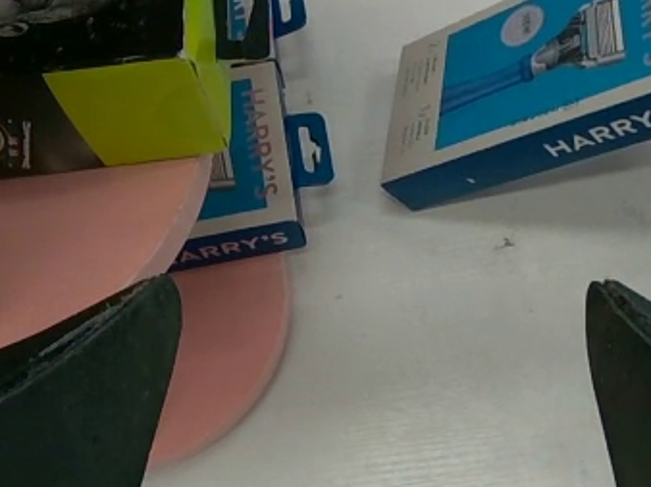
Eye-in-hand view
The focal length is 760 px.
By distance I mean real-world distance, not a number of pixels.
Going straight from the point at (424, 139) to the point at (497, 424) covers 17 cm.
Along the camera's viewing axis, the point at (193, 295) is 44 cm out.
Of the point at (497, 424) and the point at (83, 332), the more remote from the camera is the point at (497, 424).
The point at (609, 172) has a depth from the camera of 47 cm.
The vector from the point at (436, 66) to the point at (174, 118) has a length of 26 cm.
